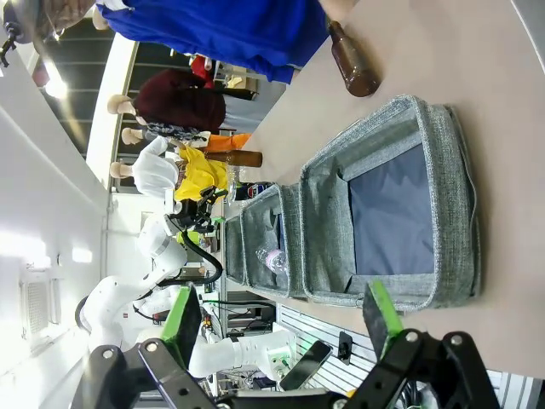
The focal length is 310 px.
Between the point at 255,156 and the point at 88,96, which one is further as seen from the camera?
the point at 88,96

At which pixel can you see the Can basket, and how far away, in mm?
(456, 170), 261 mm

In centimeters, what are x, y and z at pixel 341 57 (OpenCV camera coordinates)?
(11.5, -25.7, 46.5)

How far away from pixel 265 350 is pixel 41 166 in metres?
3.03

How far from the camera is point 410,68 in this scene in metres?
0.38

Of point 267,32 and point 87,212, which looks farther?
point 87,212

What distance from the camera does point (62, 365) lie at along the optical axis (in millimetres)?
2675

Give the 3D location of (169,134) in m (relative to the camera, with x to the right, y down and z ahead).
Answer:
(-0.819, -0.605, 2.300)

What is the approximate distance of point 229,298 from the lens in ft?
8.73

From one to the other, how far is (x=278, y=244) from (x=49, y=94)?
4494 millimetres

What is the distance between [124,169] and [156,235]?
1937 millimetres

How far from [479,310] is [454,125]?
0.20 m

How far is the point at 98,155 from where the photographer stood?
16.528 feet

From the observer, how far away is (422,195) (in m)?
0.35

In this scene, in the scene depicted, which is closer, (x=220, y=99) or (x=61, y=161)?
(x=220, y=99)

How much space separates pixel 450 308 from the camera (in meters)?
0.31

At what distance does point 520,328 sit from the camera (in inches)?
8.44

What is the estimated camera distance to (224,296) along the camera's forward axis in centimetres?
243.3
